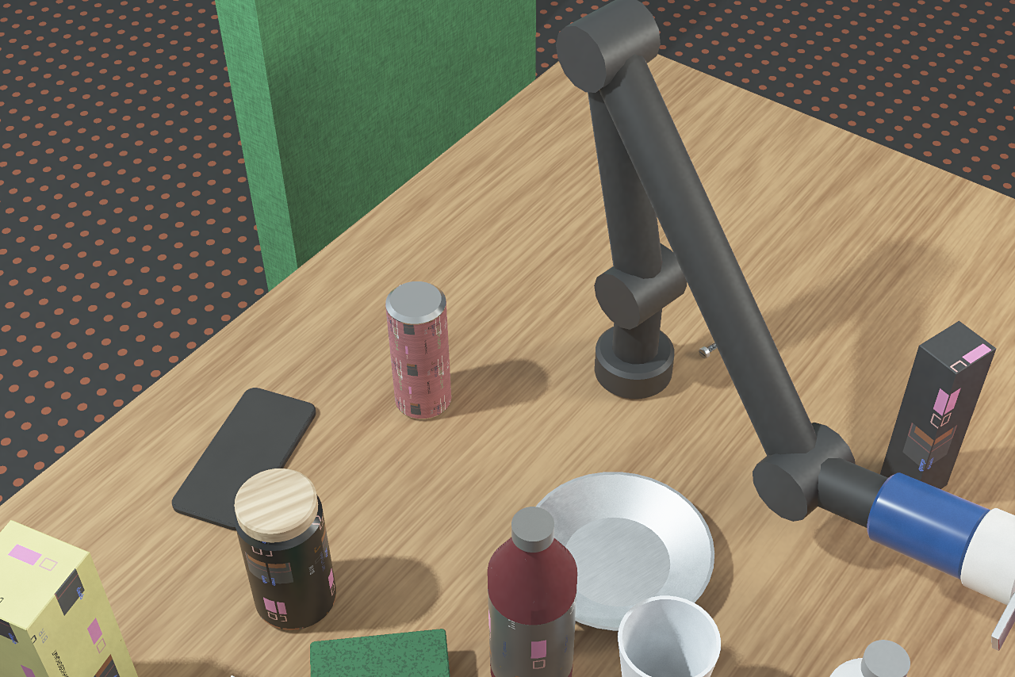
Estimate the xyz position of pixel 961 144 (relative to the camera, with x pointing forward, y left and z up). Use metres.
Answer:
(3.030, -1.005, 0.429)

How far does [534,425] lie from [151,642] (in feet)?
1.27

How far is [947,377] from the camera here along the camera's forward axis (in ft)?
3.54

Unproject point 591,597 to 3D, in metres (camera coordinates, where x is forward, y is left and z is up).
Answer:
(1.132, -0.070, -0.214)

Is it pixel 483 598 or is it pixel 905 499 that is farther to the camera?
pixel 483 598

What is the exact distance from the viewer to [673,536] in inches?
46.03

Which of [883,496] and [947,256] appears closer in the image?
[883,496]

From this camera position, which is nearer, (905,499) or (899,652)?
(899,652)

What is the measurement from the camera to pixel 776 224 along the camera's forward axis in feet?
4.79

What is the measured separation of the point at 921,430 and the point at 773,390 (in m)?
0.14

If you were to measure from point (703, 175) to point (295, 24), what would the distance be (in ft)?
2.83

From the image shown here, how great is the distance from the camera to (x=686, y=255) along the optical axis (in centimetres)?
109.0

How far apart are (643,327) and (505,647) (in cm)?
34.7

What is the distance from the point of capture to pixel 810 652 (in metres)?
1.10

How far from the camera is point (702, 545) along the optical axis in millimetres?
1149

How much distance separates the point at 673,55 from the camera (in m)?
3.28

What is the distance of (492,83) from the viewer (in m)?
2.66

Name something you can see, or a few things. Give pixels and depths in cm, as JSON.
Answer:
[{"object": "jar", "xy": [285, 548], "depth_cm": 103.2}, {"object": "bottle", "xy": [532, 601], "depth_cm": 97.0}]
